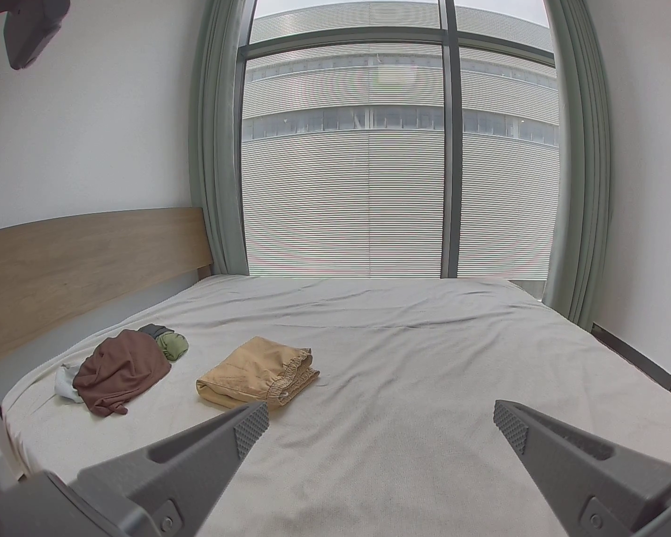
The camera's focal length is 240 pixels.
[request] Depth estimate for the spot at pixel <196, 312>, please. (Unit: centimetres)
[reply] It's 100.8 centimetres away.
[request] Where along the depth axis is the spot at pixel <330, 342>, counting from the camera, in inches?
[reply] It's 29.0 inches away.
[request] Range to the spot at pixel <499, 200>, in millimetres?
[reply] 1262 millimetres or so.
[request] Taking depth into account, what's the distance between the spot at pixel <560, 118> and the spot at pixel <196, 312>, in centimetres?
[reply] I get 229.3 centimetres.
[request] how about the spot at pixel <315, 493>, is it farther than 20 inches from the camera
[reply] No
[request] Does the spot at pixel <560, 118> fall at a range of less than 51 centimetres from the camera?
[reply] No
